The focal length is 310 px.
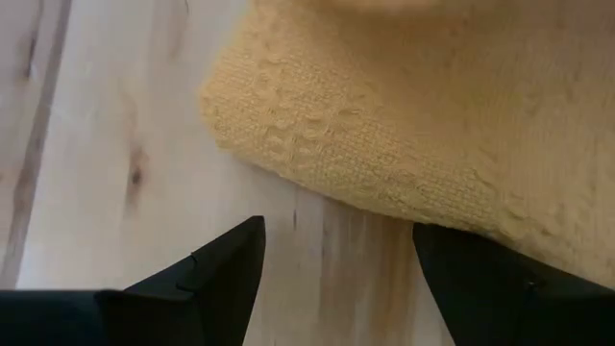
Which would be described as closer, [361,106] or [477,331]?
[477,331]

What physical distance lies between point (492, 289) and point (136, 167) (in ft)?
0.441

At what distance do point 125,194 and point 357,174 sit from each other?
9.8 centimetres

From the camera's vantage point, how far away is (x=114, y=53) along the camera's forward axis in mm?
144

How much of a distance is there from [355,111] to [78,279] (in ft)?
0.431

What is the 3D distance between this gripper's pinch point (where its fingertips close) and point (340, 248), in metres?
0.019

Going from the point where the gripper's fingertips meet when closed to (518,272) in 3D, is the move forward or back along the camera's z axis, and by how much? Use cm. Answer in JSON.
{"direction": "back", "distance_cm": 4.6}

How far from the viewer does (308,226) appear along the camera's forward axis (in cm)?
12.8

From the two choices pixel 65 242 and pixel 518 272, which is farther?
pixel 65 242

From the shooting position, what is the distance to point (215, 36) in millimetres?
138

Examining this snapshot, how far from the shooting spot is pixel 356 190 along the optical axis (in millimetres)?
112

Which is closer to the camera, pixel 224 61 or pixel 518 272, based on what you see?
pixel 518 272

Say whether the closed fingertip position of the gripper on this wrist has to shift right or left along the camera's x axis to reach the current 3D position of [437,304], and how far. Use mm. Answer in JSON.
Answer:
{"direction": "right", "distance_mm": 27}

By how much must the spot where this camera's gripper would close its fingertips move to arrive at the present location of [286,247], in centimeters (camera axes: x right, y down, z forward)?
(-1.9, 1.0, 1.7)

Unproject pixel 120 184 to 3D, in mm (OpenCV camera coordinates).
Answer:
(-81, 4, 132)

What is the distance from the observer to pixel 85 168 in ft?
0.446

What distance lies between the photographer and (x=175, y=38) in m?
0.141

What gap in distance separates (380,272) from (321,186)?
0.041m

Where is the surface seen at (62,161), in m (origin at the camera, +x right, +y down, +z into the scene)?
(-0.111, -0.006, 0.138)

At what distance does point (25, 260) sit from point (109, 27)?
4.39 inches

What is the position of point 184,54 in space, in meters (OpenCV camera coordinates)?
(-0.057, -0.055, 0.139)

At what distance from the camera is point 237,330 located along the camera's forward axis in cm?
8.3

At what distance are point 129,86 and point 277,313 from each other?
11.9 cm

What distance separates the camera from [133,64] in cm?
14.2

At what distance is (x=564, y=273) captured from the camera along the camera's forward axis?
2.52 inches
